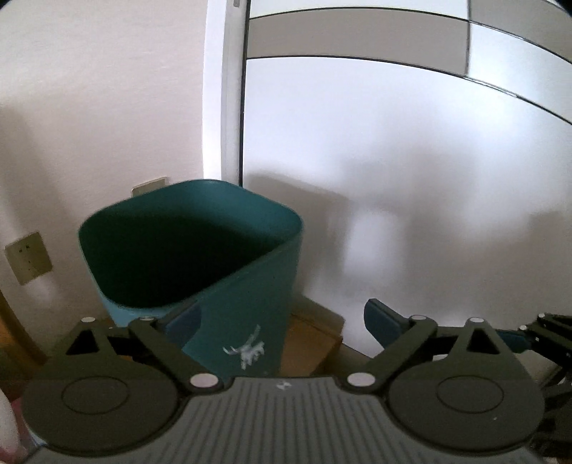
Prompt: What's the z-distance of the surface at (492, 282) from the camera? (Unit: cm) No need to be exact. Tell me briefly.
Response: Relative to the camera, the surface at (492, 282) sits at a depth of 38cm.

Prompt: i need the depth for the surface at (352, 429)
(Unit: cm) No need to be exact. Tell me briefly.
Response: The surface at (352, 429) is at a depth of 5cm.

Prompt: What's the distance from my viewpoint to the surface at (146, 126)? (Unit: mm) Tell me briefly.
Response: The surface at (146, 126) has a depth from the camera of 468mm.

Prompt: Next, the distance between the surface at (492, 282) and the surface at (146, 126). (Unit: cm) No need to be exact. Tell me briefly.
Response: A string stretched from the surface at (492, 282) to the surface at (146, 126) would measure 74cm.

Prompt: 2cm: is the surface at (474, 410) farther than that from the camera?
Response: Yep.

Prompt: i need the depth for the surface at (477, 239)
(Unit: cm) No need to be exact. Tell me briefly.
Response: The distance from the camera to the surface at (477, 239) is 38cm.

